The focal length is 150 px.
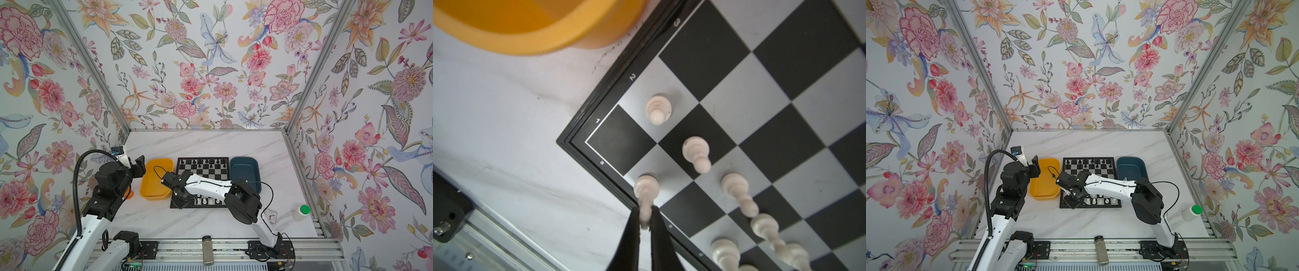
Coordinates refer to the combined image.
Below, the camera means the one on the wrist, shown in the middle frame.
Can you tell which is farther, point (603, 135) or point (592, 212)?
point (592, 212)

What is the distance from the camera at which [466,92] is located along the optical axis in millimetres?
129

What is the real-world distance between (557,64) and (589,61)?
0.03 meters

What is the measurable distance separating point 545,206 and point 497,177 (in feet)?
0.17

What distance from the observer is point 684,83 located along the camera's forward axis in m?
0.09

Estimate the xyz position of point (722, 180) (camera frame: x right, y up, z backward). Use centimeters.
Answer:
(5.3, -3.3, -10.2)

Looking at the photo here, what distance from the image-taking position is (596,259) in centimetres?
16.8

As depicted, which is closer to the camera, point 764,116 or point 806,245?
point 764,116

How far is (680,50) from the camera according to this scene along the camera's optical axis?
84 millimetres

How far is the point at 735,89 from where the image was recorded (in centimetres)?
8.7

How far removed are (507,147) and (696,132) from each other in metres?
0.17

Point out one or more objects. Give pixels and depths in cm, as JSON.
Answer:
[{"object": "board", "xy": [779, 77], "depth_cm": 8.3}, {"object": "white chessman", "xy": [646, 187], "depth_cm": 10.3}]

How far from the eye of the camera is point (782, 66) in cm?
8.1

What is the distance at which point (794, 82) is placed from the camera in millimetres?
83

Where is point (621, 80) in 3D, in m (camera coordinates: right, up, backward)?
(-0.014, 0.027, -0.092)

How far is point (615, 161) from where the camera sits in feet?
0.35

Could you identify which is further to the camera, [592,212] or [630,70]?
[592,212]
